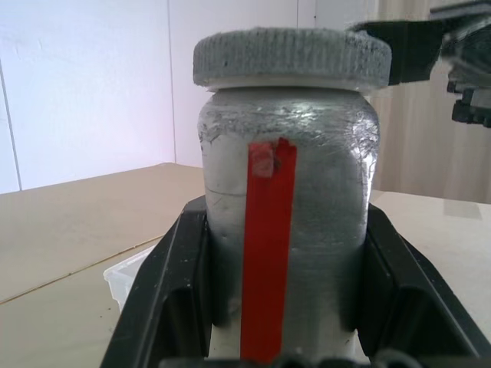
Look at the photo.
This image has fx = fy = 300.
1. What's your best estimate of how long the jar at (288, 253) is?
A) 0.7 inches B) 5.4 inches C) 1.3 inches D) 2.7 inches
D)
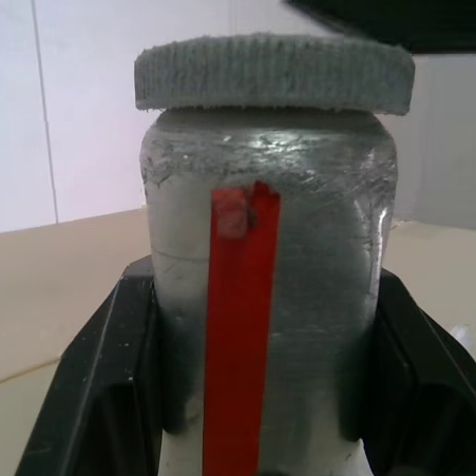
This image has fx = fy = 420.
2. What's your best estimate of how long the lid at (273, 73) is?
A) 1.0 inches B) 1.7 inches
B)
